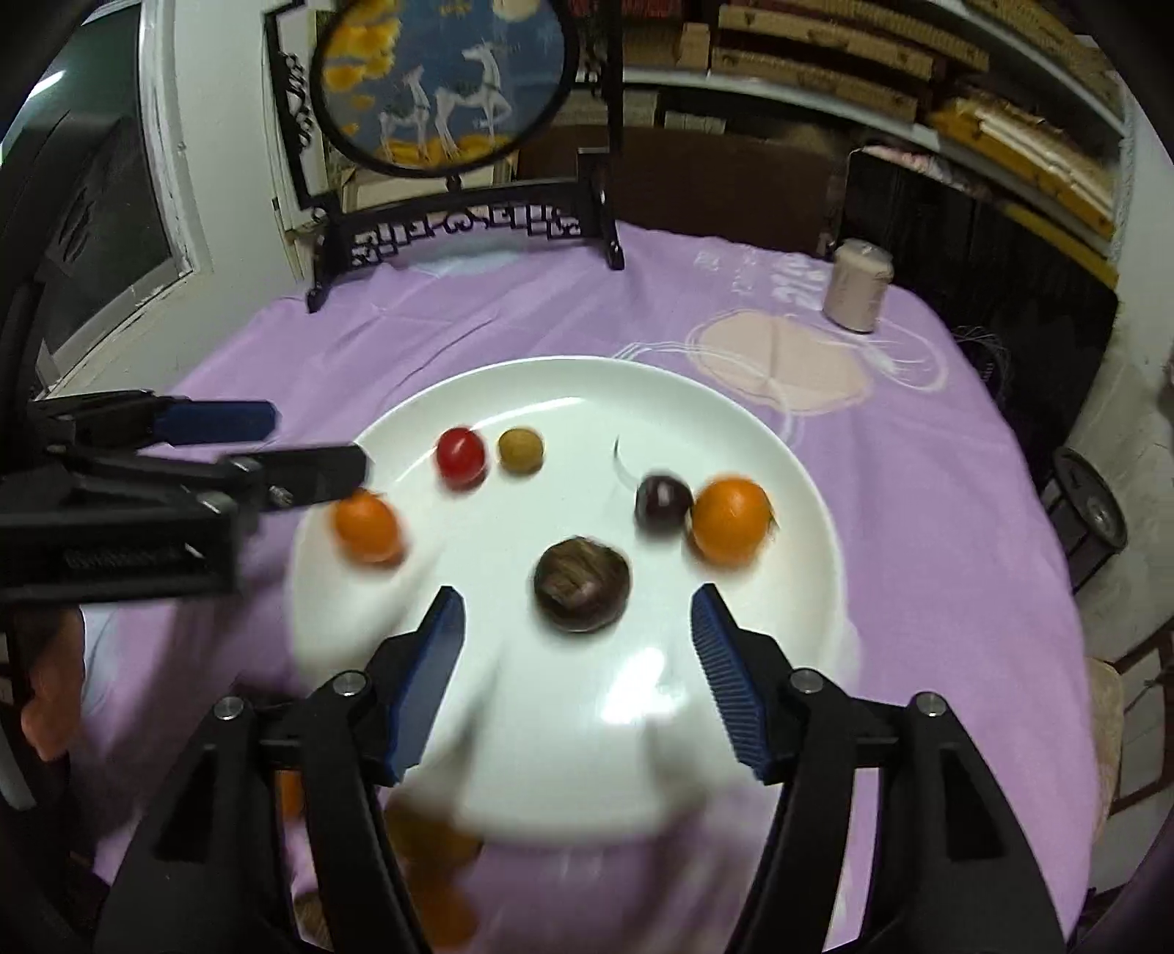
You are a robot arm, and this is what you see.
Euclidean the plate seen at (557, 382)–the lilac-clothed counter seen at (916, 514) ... 24cm.
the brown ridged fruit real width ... 4cm.
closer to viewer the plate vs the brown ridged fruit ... The brown ridged fruit.
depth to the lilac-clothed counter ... 22cm.
